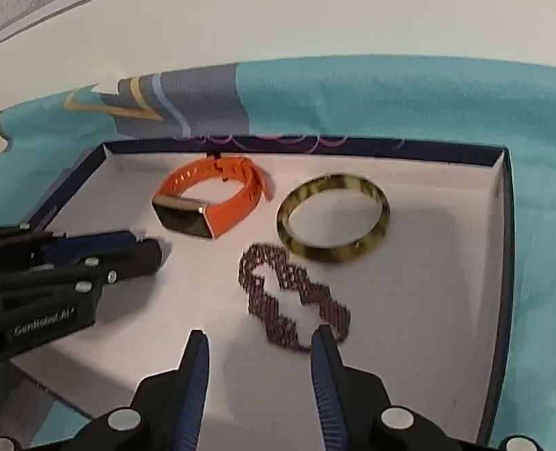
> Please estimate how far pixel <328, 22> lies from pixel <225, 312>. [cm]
21.2 centimetres
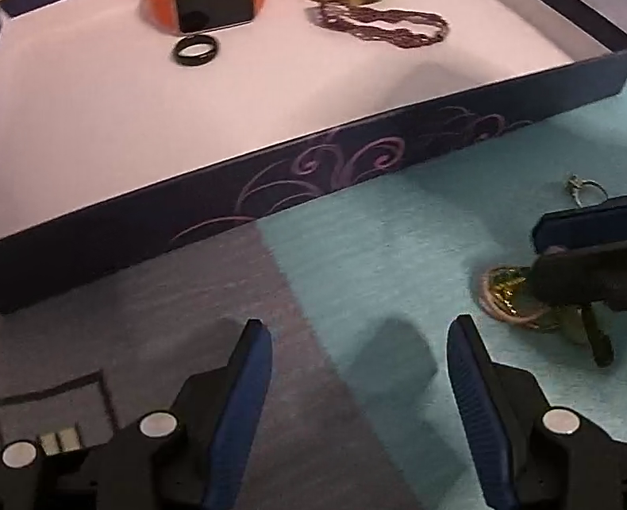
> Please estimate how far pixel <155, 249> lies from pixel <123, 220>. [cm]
1.8 centimetres
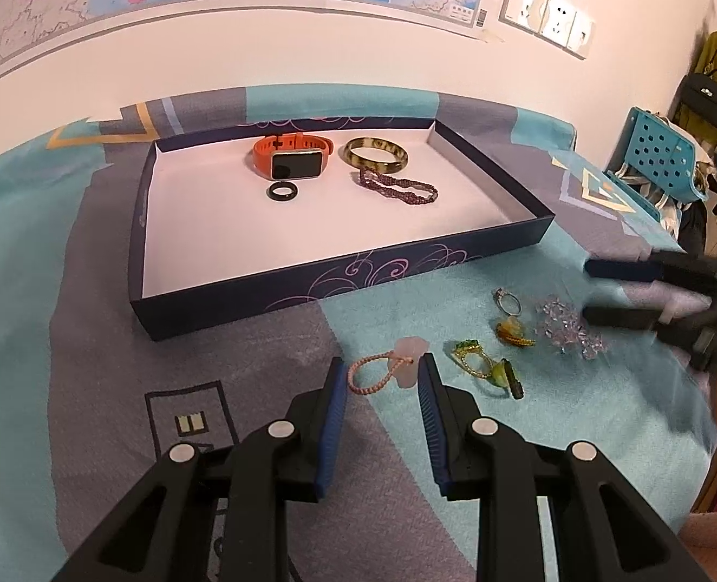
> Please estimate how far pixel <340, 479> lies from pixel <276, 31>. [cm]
39.4 centimetres
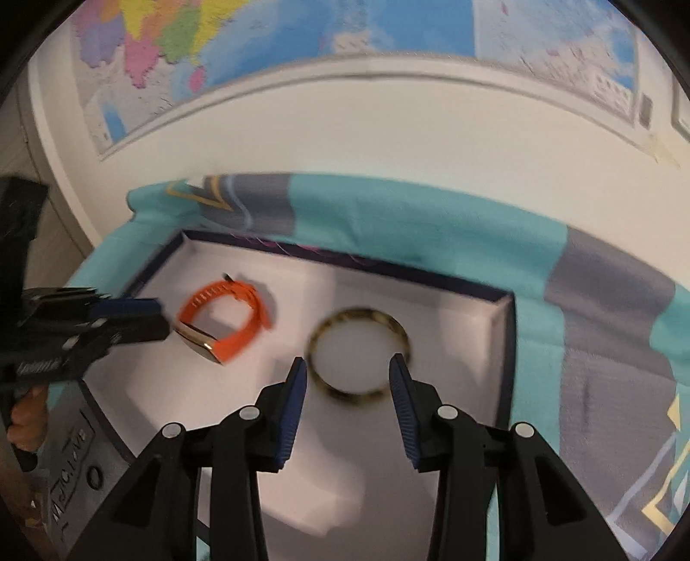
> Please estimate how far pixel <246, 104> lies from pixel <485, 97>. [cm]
21.8 centimetres
